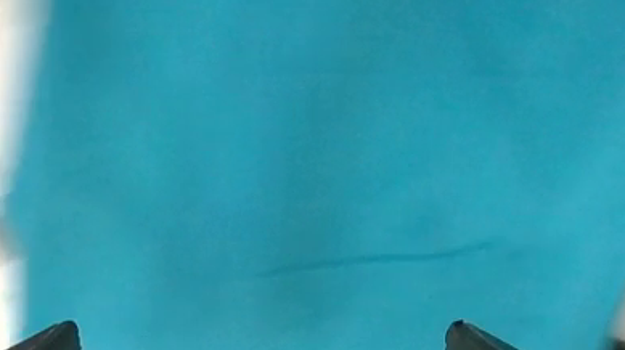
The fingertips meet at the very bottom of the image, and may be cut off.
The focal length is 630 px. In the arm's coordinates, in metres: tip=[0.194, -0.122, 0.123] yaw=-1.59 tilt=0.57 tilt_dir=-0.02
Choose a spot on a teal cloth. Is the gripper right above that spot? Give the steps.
Teal cloth: at (344, 113)
Where the gripper would land: (262, 236)
Gap right in the picture: about 0.028 m
Gap up in the picture: about 0.047 m
Picture right, in the arm's axes = (cos(yaw), sin(yaw)) = (cos(-1.59), sin(-1.59)) = (-0.019, -1.000)
Picture up, in the arm's axes = (-sin(yaw), cos(yaw)) = (1.000, -0.019)
Move = gap right * picture right + gap up * picture up = 0.028 * (-0.019, -1.000) + 0.047 * (1.000, -0.019) = (0.046, -0.029) m
New position = tip + move = (0.194, -0.122) + (0.046, -0.029) = (0.240, -0.151) m
Distance to move = sqrt(0.046^2 + (-0.029)^2) = 0.054 m
Lined up (within 0.02 m)? 0.054 >= 0.02, so no
